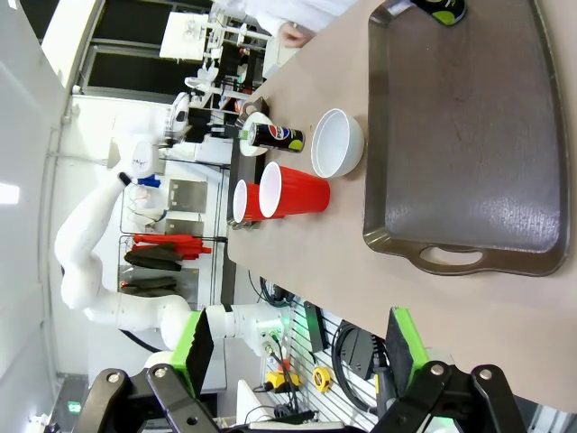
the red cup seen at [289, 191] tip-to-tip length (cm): 13
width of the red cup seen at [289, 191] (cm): 8
